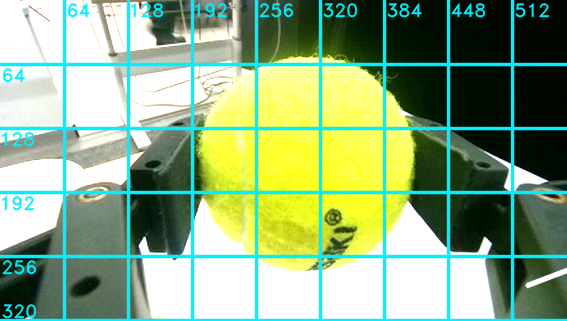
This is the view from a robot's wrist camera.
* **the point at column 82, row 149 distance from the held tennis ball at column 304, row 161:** 1.75 meters
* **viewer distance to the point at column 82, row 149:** 1.49 meters
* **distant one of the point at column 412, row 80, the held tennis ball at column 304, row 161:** the point at column 412, row 80
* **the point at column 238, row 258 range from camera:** 0.32 meters
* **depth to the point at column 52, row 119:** 1.48 meters
